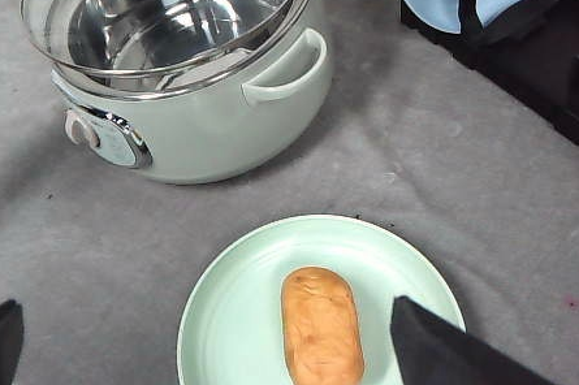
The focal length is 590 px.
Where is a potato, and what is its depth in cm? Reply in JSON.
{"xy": [323, 329], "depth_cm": 39.2}
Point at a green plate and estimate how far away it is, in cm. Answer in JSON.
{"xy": [236, 375], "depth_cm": 43.1}
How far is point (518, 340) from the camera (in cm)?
40.0
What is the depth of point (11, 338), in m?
0.117
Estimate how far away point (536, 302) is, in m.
0.411
